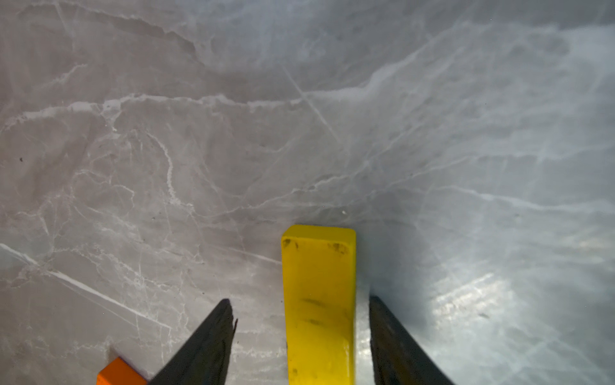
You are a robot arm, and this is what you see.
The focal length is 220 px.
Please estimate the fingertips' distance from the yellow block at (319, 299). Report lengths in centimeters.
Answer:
1.3
